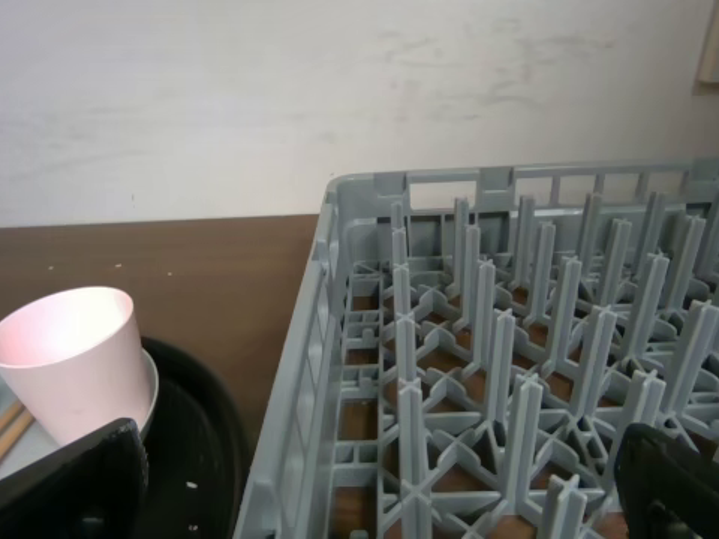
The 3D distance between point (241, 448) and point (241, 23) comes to 45.2 centimetres.
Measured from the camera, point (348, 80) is 55.7 centimetres away.
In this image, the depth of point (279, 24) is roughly 53.3 centimetres.
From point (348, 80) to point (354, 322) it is 30.9 centimetres.
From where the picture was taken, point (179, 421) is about 33.0 centimetres away.
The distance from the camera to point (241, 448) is 29.5 centimetres.
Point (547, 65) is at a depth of 53.7 centimetres.
